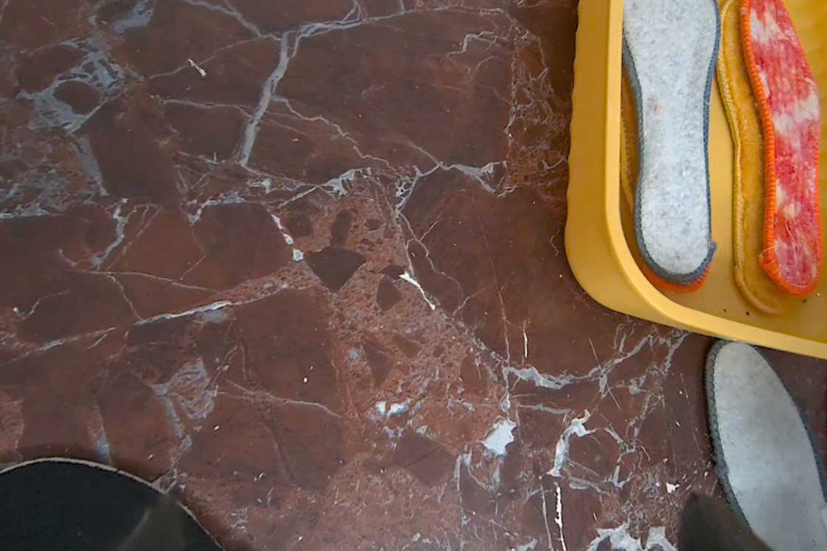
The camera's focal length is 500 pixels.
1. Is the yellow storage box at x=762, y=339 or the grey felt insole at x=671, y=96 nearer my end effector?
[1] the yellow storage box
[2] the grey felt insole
1
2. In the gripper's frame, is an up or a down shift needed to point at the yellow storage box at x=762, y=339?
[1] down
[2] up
1
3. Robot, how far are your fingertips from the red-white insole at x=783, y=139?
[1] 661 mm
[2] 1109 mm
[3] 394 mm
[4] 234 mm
3
